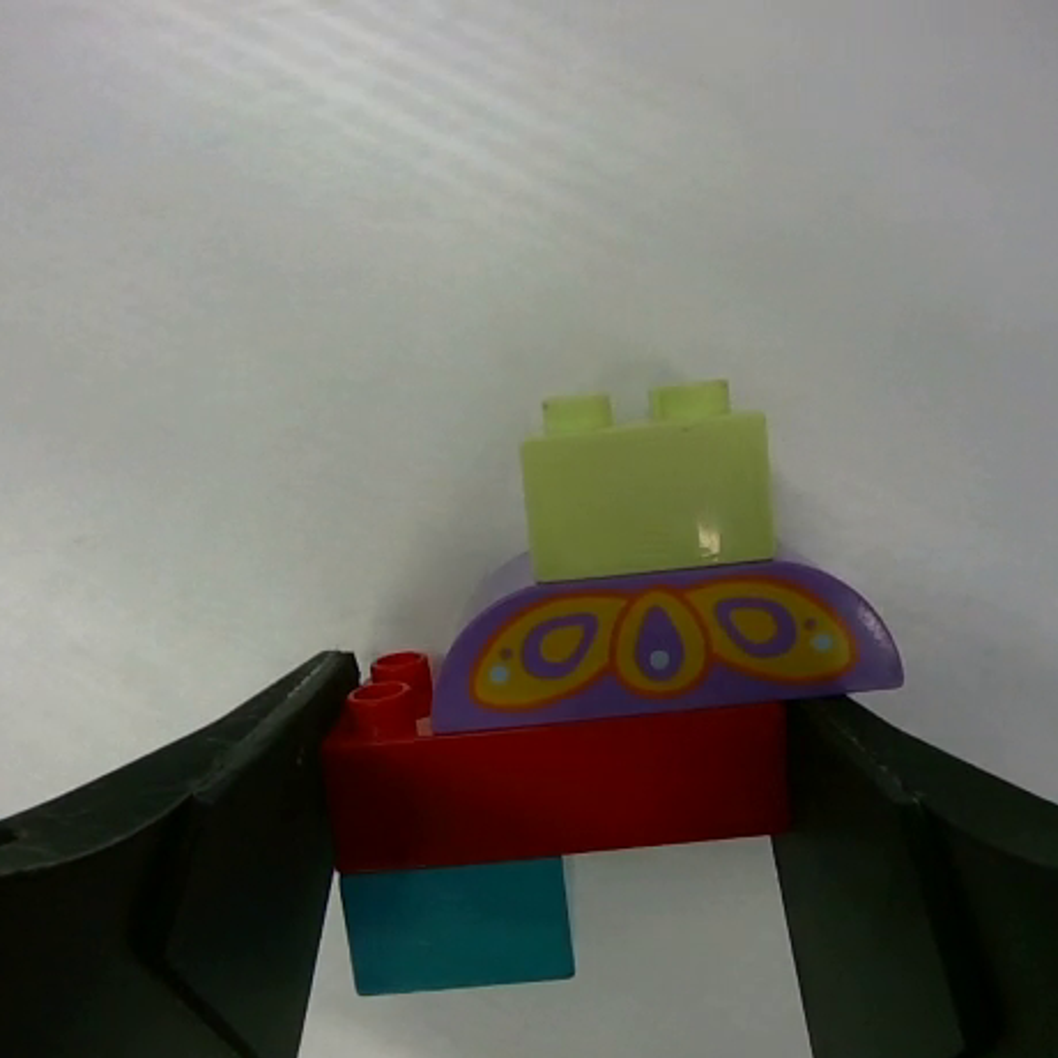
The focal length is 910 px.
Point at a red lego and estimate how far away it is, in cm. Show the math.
Position in the image: (419, 799)
Edges: (326, 768), (784, 730)
Size in pixels = √((784 - 326)² + (768 - 730)²) = 460 px
Actual size ≈ 6.1 cm
Depth = focal length · actual size / size in pixels = 910 · 6.1 / 460 = 12.1 cm
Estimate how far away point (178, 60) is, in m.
0.142
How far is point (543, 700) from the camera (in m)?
0.119
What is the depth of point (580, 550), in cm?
11.9
